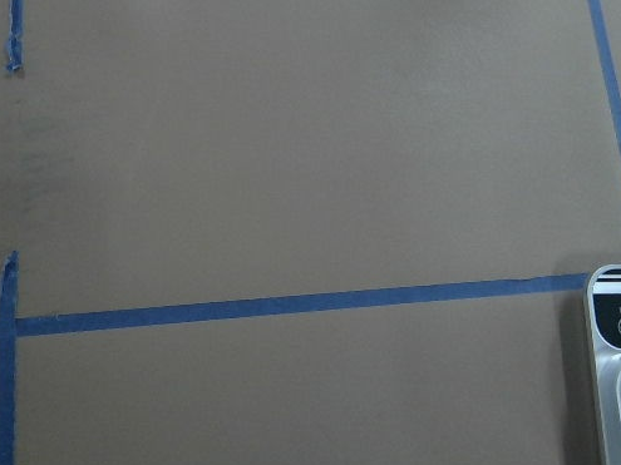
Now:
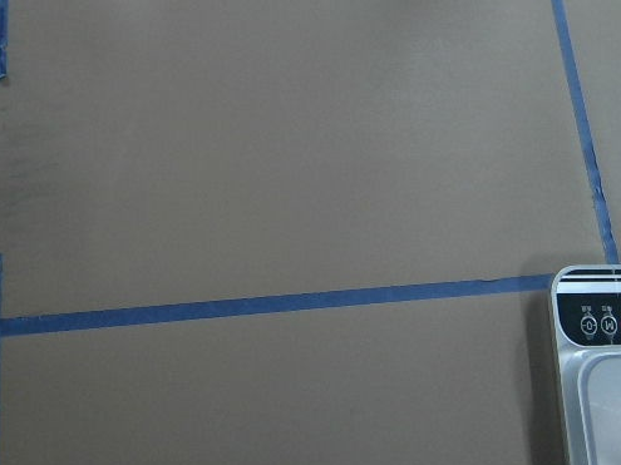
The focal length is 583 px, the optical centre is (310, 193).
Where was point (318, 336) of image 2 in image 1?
[343, 337]
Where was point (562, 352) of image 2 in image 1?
[599, 355]
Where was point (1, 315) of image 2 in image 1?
[18, 314]
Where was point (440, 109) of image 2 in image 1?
[470, 101]
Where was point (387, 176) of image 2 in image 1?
[414, 170]
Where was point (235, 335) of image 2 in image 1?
[258, 336]
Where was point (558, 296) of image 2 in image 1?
[595, 296]
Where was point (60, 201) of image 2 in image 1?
[78, 196]
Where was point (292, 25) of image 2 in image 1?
[316, 14]
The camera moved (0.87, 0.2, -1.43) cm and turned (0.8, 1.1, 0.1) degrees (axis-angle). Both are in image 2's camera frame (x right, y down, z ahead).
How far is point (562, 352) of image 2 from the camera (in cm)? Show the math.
Match in image 1: (599, 355)
Lens distortion: small
With the camera's turn undone = (599, 355) rotated by (-0.8, -1.1, -0.1) degrees = (587, 362)
Shift in x = 587 - 562 = 25 px
Pixels from centre = 587 - 310 = 277 px
Depth = (focal length × move right - pixels from centre × move ahead) / shift = (583 × 0.87 - 277 × (-1.43)) / 25 = (507.21 - (-396.11)) / 25 = 903.32 / 25 = 36.1 cm
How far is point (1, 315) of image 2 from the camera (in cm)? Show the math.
Match in image 1: (18, 314)
Lens distortion: small
With the camera's turn undone = (18, 314) rotated by (-0.8, -1.1, -0.1) degrees = (3, 324)
Shift in y = 324 - 315 = 9 px, too small to triangulate
Depth by eye ≈ 32.8 cm
